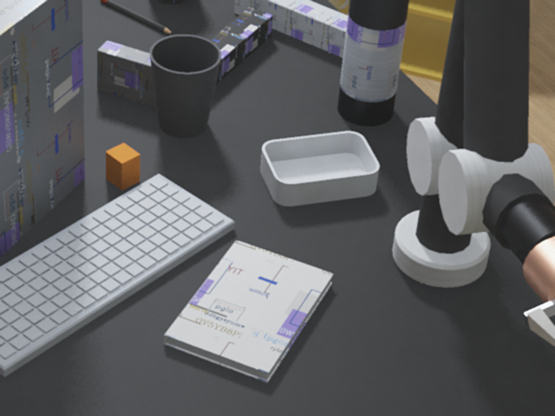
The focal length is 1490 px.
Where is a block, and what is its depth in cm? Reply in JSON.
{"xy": [122, 166], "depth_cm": 181.6}
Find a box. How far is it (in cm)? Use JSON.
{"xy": [125, 73], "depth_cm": 196.7}
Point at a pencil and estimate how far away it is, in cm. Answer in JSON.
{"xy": [136, 16], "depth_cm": 214.3}
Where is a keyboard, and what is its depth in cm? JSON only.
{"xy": [99, 265], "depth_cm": 170.1}
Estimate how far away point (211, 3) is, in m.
2.199
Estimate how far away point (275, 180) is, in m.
1.826
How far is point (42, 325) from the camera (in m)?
1.618
